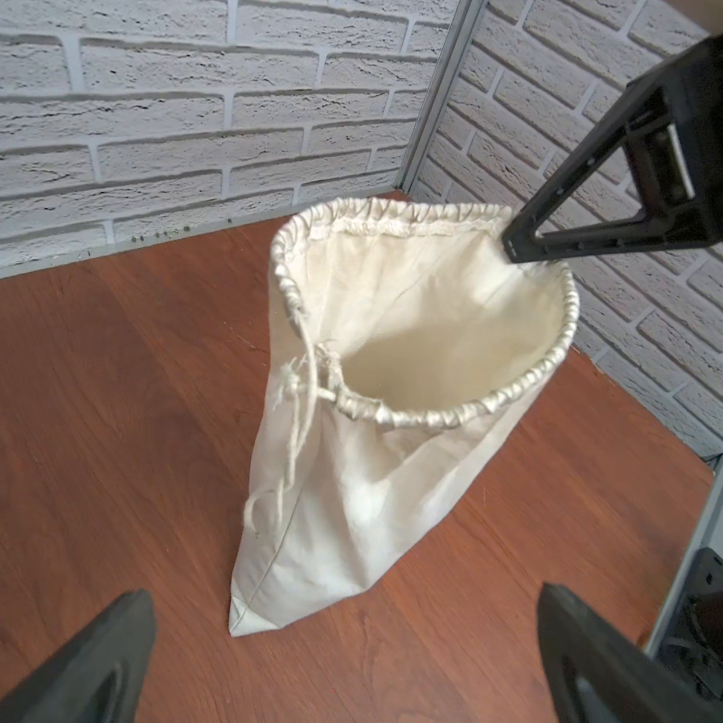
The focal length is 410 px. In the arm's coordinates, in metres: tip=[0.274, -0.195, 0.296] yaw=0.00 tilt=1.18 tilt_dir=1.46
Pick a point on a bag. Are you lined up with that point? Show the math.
Bag: pixel (422, 335)
Spot straight below the gripper: (251, 696)
Offset right in the image ~ 0.057 m
Offset up in the image ~ 0.141 m
Image right, in the arm's axes = (cos(yaw), sin(yaw)) = (cos(0.00), sin(0.00)) = (1.000, 0.000)
Image up, in the arm's axes = (-sin(yaw), cos(yaw)) = (0.000, 1.000)
Move = offset right * image right + offset up * image up = 0.057 * (1.000, 0.000) + 0.141 * (0.000, 1.000) = (0.057, 0.141) m
Goal = tip + move = (0.274, -0.195) + (0.057, 0.141) = (0.331, -0.054) m
Length of the move = sqrt(0.057**2 + 0.141**2) = 0.152 m
Lined up (within 0.02 m)? 0.152 >= 0.02, so no
